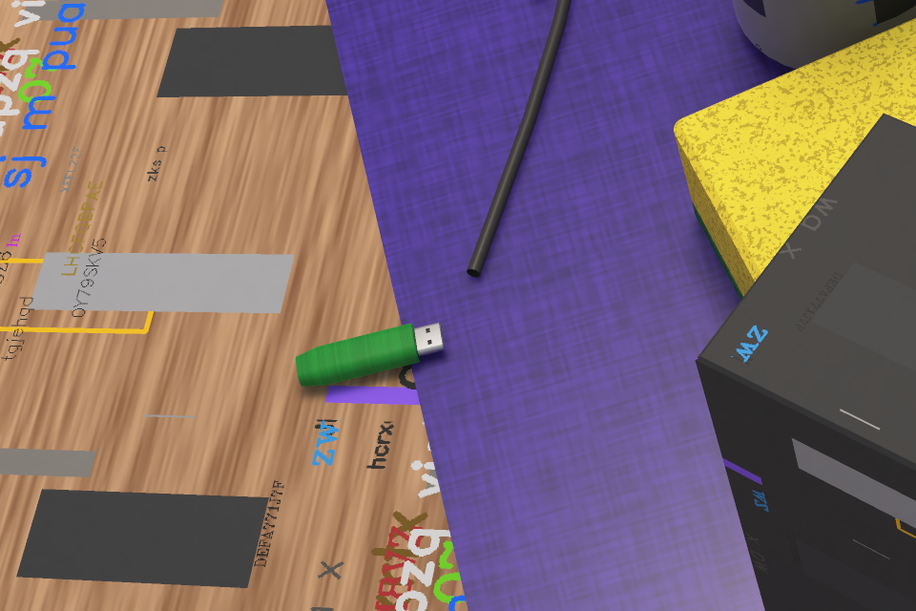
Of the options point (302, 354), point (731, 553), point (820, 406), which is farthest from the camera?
point (302, 354)

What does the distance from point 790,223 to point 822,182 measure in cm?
1.4

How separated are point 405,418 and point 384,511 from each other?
0.03 m

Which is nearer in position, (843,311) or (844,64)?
(843,311)

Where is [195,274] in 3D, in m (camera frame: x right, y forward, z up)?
(-0.071, 0.669, 0.008)

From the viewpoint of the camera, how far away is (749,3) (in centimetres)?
64.4

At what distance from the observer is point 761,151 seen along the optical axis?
60.0 centimetres

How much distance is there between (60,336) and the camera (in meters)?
0.67

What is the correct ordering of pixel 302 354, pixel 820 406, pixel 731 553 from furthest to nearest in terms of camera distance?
pixel 302 354, pixel 731 553, pixel 820 406

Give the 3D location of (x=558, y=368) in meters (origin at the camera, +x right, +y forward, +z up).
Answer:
(0.025, 0.624, -0.016)

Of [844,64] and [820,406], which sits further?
[844,64]

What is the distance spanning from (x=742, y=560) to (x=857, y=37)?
0.14 m

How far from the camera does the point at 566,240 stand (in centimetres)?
64.6

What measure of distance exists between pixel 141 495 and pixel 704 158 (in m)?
0.17

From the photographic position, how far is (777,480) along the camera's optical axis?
45.3 cm

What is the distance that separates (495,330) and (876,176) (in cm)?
20.2

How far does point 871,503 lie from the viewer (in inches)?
17.10

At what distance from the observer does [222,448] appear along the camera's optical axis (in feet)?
2.08

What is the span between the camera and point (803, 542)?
469mm

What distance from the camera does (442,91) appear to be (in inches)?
26.95

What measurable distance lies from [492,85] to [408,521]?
136 millimetres

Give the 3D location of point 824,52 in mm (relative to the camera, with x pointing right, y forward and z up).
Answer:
(95, 642, 65)
